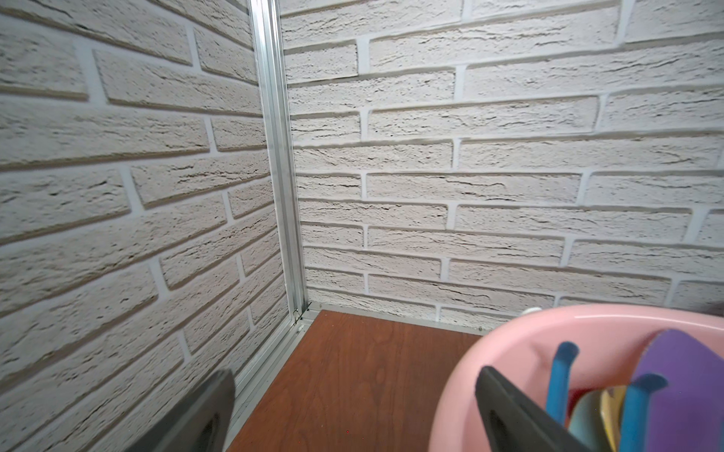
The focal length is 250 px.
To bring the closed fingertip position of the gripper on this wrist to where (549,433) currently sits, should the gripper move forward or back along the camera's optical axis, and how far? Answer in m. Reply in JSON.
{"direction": "back", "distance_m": 0.031}

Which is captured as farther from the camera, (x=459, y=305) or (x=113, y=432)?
(x=459, y=305)

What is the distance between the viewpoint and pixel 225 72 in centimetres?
35.3

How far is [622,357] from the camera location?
18.0 centimetres

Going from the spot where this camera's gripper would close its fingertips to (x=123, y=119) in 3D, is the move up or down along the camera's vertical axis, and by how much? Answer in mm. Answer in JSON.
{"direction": "up", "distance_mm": 154}

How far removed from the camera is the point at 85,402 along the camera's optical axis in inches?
8.97

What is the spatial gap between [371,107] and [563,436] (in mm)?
415

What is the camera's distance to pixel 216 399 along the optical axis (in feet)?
0.263

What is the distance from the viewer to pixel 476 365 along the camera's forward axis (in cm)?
17.3

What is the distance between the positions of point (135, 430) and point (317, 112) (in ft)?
1.491

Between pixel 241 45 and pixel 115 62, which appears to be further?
pixel 241 45

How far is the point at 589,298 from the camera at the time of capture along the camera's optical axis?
1.311 feet

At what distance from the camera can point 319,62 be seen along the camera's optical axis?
0.407 meters

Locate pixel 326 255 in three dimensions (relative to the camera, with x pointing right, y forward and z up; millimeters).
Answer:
(-61, 518, -43)

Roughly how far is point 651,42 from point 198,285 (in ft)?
2.019

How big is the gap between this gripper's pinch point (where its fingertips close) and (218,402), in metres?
0.046

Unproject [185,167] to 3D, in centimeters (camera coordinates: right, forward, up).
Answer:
(-20.7, 30.7, 7.4)

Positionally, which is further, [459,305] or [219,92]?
[459,305]

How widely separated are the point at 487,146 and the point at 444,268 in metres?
0.199

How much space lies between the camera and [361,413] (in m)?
0.309

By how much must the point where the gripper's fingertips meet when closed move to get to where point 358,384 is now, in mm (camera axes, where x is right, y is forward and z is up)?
(3, 250, -142)

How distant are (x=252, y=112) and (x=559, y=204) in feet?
1.599

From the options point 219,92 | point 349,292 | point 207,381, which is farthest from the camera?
point 349,292

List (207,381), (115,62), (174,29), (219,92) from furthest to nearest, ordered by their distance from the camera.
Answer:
(219,92) > (174,29) > (115,62) > (207,381)

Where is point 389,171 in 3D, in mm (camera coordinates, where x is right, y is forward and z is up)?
(55, 428, 97)

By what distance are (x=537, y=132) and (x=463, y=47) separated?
0.493ft

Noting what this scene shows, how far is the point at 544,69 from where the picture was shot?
329mm
